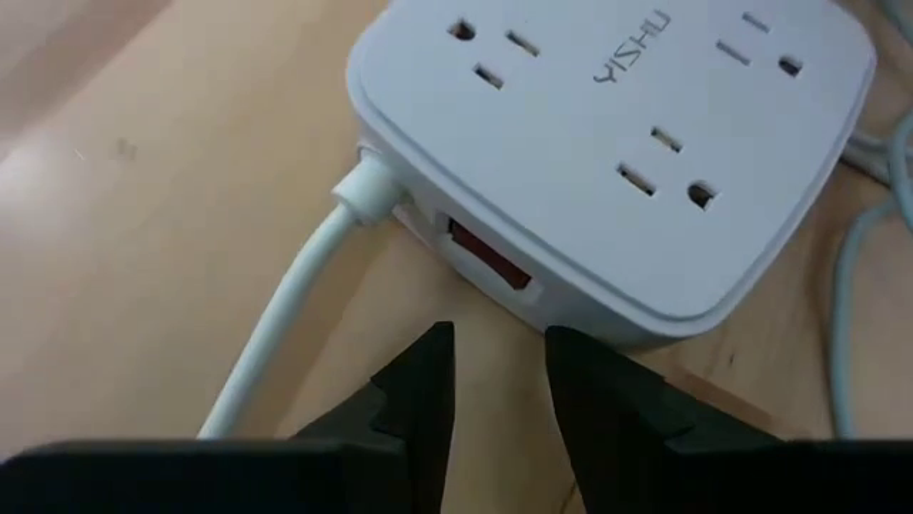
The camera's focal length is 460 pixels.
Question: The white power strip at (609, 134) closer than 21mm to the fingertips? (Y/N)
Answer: N

